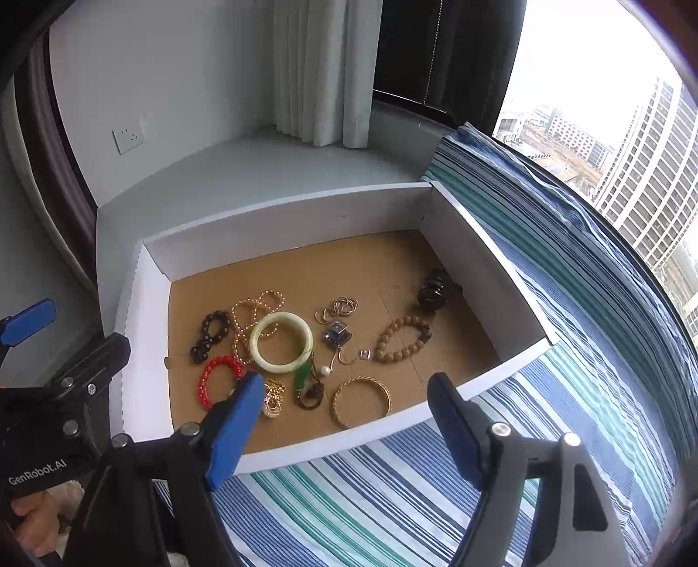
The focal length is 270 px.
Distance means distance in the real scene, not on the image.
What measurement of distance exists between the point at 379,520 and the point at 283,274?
35.5 cm

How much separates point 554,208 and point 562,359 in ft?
0.984

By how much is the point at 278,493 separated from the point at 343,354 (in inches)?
7.35

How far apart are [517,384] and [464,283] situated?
0.174 meters

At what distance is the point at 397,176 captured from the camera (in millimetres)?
590

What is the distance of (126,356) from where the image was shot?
10.2 cm

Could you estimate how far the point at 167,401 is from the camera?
10.50 inches

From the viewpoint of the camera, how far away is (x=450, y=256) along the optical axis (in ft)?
1.316

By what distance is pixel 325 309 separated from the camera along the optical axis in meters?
0.362

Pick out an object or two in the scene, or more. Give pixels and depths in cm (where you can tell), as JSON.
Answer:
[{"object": "glossy pale stone bangle", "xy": [282, 343]}, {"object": "box", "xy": [148, 332], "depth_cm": 27.2}, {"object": "gold metal bangle", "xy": [362, 401]}]

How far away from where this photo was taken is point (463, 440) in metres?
0.074

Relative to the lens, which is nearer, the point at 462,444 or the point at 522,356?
the point at 462,444

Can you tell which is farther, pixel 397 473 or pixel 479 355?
pixel 479 355

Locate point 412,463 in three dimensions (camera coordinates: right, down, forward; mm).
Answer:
(77, 185, 259)

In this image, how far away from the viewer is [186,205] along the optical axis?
50.4cm

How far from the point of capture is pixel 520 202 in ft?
1.462

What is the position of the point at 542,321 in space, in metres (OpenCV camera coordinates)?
(0.234, 0.025, 0.256)

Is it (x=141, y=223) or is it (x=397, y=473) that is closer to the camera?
(x=397, y=473)
